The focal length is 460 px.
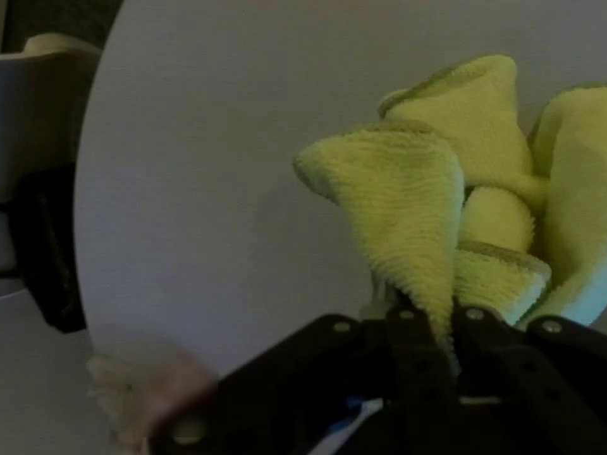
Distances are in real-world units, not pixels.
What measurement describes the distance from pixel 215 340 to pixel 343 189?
474 millimetres

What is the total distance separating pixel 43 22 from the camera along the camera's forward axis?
5.569 feet

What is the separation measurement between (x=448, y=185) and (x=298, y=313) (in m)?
0.370

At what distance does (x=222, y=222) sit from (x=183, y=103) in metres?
0.129

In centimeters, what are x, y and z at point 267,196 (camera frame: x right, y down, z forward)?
(-3.6, -3.0, 46.5)

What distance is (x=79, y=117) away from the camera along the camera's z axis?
817 mm

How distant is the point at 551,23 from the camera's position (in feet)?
0.955

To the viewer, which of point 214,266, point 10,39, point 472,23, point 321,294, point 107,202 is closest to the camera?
point 472,23

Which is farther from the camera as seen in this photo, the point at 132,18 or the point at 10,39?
the point at 10,39

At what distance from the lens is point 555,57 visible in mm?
297

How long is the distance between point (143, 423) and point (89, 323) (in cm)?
19.2

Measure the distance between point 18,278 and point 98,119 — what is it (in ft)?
1.639

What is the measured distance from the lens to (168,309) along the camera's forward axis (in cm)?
62.1

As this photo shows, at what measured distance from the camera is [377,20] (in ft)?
1.140

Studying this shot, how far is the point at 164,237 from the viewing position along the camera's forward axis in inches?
22.51

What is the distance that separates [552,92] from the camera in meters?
0.305

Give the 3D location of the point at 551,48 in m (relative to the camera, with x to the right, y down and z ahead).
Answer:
(0.163, -0.117, 0.296)

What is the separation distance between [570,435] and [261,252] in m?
0.434

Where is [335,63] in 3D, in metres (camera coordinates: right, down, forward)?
(0.026, -0.133, 0.377)

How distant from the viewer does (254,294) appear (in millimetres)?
527

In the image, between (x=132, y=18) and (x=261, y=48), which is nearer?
(x=261, y=48)

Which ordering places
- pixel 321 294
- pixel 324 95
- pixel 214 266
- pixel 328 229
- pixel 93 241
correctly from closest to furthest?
pixel 324 95 → pixel 328 229 → pixel 321 294 → pixel 214 266 → pixel 93 241

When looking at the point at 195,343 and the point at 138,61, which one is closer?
the point at 138,61
